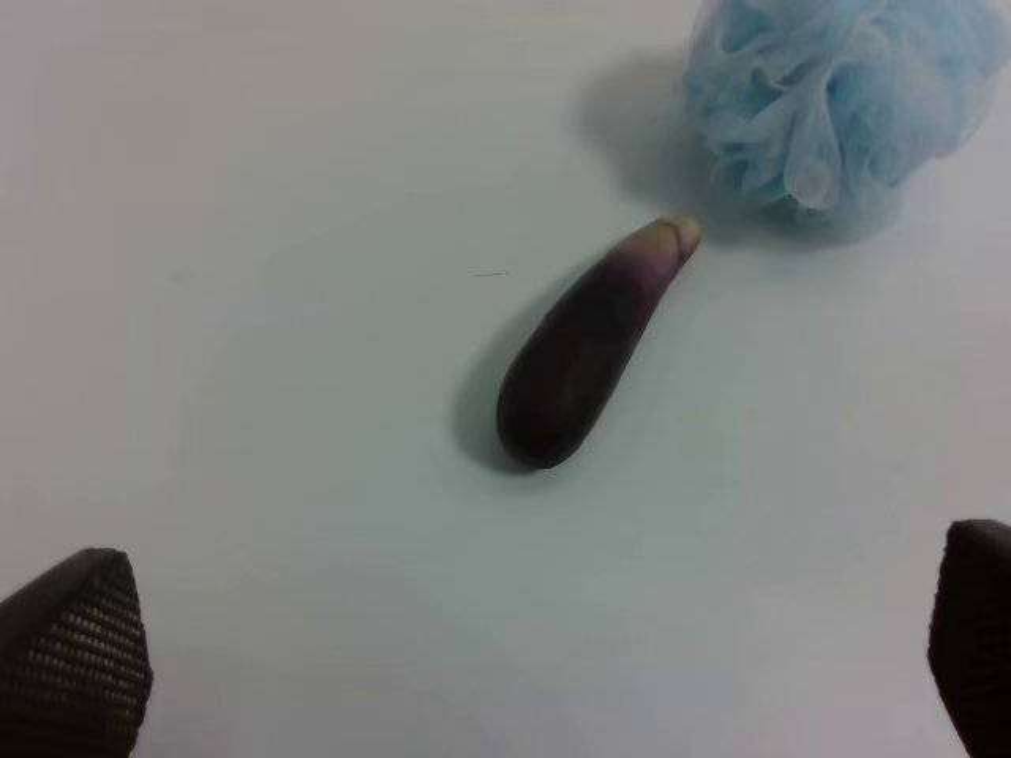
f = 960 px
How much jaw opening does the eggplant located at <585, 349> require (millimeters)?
39 millimeters.

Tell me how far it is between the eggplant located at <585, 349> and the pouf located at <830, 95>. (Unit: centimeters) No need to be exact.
15 centimeters.

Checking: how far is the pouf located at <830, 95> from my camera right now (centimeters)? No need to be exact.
41 centimeters.

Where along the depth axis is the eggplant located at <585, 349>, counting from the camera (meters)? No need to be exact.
0.39 meters.

